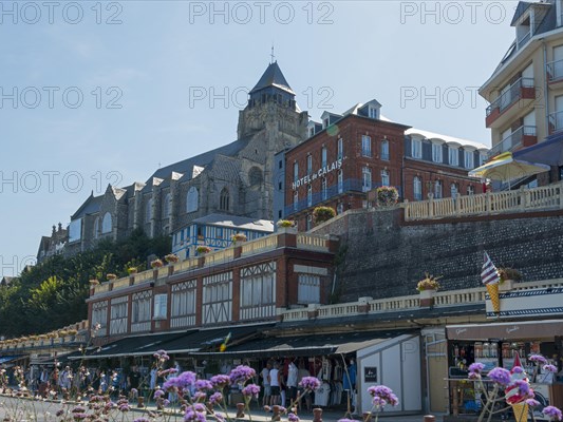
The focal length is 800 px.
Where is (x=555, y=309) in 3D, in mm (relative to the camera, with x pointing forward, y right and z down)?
(19953, 6871, 2481)

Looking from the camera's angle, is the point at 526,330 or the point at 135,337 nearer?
the point at 526,330

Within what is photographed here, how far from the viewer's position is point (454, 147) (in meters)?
63.9

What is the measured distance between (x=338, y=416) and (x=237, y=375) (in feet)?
57.5

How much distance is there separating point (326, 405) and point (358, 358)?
12.4ft

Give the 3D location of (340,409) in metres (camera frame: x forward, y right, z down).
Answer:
(26.12, 1.94, 6.52)

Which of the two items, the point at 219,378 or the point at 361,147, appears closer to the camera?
the point at 219,378

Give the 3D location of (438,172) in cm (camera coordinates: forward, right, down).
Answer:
(6127, 1211, -297)

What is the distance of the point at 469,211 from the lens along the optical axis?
30154 mm

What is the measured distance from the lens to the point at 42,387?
791 inches

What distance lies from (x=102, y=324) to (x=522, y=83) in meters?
31.4

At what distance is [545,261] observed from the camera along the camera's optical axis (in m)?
26.5

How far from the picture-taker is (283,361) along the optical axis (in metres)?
29.9

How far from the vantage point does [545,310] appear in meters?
20.2

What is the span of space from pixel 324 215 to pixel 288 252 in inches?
257

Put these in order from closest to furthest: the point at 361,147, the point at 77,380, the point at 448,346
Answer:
the point at 77,380, the point at 448,346, the point at 361,147

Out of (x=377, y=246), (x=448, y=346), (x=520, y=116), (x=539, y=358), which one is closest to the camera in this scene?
(x=539, y=358)

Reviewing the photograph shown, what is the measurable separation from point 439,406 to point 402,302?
376 cm

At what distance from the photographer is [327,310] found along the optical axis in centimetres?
3013

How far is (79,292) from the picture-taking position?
262 feet

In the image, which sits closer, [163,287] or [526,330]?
[526,330]

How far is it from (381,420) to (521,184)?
2127 centimetres

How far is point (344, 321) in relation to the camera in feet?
93.3
